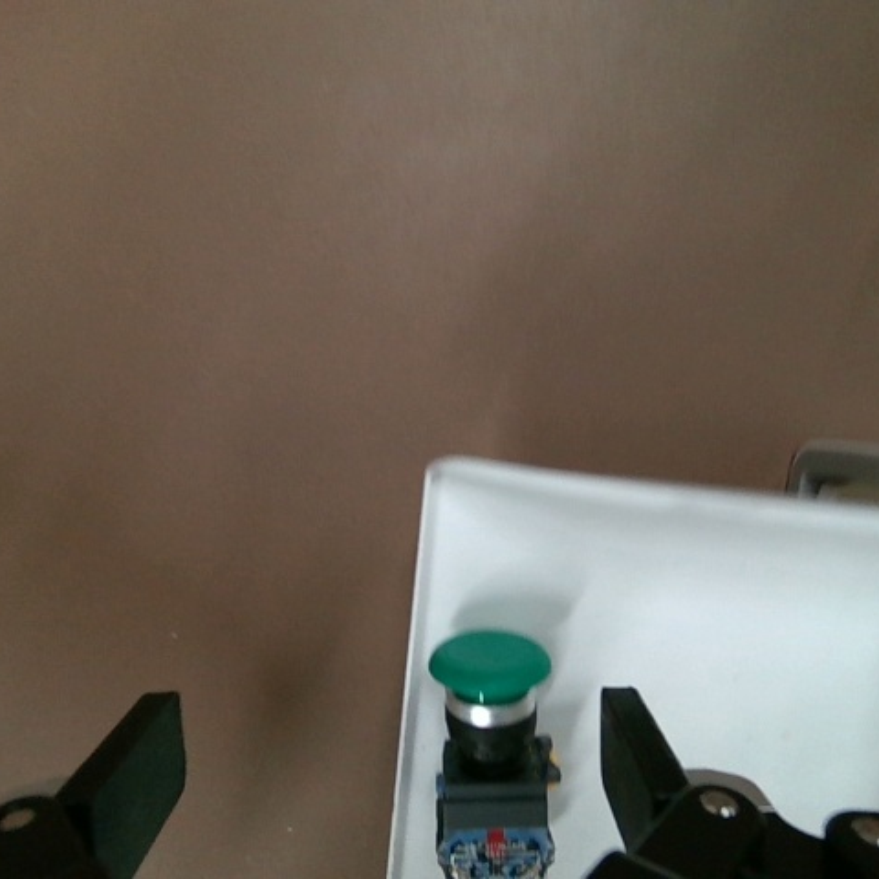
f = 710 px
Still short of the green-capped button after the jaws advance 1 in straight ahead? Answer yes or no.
yes
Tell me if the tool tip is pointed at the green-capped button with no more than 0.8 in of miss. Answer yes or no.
no
